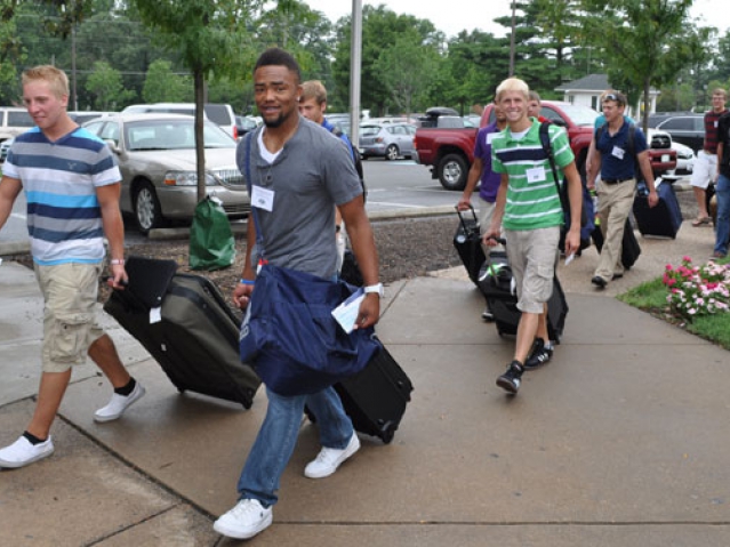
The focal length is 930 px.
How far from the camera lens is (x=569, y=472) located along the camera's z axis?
4.16 meters

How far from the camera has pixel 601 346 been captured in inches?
249

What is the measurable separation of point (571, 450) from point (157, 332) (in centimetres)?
209

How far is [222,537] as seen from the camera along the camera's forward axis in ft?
11.7

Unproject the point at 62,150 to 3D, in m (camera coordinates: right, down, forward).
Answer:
(-1.38, -0.56, 4.23)

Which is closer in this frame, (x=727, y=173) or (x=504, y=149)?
(x=504, y=149)

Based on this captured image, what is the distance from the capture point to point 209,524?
12.1 ft

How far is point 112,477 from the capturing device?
4092 millimetres

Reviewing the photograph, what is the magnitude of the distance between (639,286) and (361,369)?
205 inches

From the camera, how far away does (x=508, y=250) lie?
5.72 m

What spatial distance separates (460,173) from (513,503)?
15.7 metres

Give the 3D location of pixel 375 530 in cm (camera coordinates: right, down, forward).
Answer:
(4, 100, 361)

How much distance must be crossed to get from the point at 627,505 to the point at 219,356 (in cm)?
203

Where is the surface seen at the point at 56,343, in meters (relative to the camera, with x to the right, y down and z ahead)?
(-1.40, 0.32, 4.22)

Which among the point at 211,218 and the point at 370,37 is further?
the point at 370,37

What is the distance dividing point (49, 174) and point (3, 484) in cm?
138

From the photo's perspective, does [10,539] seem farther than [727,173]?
No

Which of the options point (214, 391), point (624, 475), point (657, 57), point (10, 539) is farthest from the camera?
point (657, 57)

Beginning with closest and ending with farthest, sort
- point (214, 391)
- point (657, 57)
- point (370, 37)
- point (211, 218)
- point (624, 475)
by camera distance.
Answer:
point (624, 475), point (214, 391), point (211, 218), point (657, 57), point (370, 37)

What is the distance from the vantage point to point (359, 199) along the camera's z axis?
3.61m

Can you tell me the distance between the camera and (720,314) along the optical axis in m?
6.94

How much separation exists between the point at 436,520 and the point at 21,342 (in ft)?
12.3

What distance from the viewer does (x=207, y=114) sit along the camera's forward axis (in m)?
23.4
